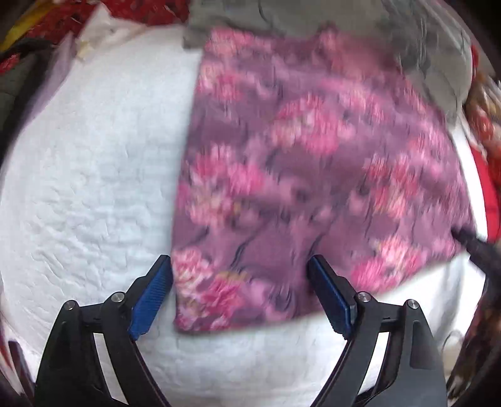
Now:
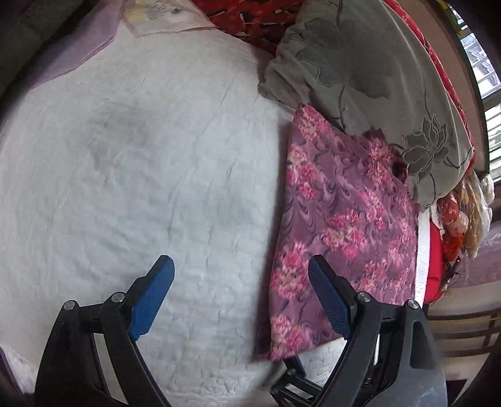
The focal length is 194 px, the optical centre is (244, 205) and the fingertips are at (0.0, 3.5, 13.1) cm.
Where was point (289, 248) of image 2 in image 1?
[202, 152]
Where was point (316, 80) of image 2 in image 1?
[227, 8]
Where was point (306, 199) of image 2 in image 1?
[225, 100]
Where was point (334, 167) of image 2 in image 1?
[272, 68]
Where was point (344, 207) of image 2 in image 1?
[295, 96]
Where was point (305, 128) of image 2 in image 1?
[220, 48]
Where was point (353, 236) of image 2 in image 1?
[321, 120]
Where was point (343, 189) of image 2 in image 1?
[292, 83]
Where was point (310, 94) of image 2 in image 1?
[228, 23]
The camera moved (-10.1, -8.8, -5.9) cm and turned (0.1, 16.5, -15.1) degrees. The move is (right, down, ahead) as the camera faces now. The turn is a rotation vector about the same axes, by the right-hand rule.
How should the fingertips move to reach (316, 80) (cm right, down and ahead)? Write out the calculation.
Same point in image 1: (227, 8)
Lens distortion: noticeable, but triangulation still works here
Corrected for the turn = (227, 8) rotated by (-0.1, -16.5, 15.1) degrees = (224, -2)
Parallax in x = 224 − 316 = -92 px
Pixels from centre = 224 − 244 = -20 px
Depth = (focal length × move right − pixels from centre × move ahead) ÷ parallax = (194 × (-10.1) − (-20) × (-5.9)) ÷ (-92) = (-1959.4 − 118) ÷ (-92) = -2077.4 ÷ (-92) = 22.6 cm
Right of the camera ≈ 10.5 cm
Down from the camera ≈ -18.3 cm
Offset = (right, down, depth) − fingertips = (10.5, -18.3, 22.6) − (0.0, 3.5, 13.1) = (10.5, -21.8, 9.5) cm
Between the fingers? no
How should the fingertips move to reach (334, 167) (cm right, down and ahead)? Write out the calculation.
Same point in image 1: (272, 68)
Lens distortion: too large to triangulate
Depth by eye ≈ 21.9 cm
Right of the camera ≈ 11.1 cm
Down from the camera ≈ -4.7 cm
Offset = (right, down, depth) − fingertips = (11.1, -4.7, 21.9) − (0.0, 3.5, 13.1) = (11.1, -8.2, 8.8) cm
Between the fingers? no
